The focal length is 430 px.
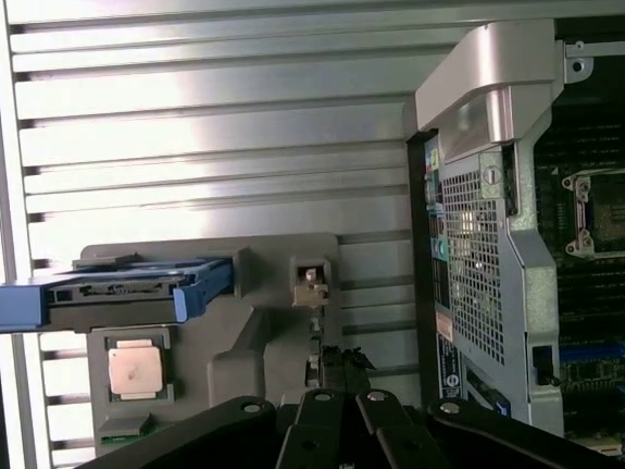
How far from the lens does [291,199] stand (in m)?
0.372

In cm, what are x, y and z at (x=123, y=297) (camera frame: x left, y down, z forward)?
(9.5, 3.2, 21.6)

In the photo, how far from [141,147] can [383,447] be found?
34.9 centimetres

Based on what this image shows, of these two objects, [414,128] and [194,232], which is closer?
[414,128]

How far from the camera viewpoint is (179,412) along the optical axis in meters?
0.368

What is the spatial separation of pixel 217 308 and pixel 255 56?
0.218 metres

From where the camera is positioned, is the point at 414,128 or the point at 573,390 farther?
the point at 573,390

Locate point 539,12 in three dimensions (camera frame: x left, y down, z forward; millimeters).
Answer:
(-198, -193, 364)

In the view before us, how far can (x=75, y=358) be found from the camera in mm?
374

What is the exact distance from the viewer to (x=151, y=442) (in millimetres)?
86

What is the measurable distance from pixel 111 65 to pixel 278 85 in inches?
5.69

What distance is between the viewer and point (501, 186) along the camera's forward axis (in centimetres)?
21.8

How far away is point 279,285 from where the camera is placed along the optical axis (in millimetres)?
369

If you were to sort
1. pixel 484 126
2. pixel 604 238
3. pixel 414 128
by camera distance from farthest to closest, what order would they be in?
1. pixel 604 238
2. pixel 414 128
3. pixel 484 126

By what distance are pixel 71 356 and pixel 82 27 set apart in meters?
0.284

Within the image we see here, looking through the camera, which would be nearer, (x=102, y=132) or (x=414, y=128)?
(x=414, y=128)

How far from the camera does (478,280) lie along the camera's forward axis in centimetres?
26.3

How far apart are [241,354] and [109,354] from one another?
0.173 meters

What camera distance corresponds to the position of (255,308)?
1.207 feet

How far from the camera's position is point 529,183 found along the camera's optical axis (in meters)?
0.218

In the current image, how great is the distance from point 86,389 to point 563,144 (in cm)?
45.9

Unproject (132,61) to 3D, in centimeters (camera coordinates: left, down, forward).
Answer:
(15.4, -14.8, 36.6)

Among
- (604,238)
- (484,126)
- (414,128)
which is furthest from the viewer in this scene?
(604,238)
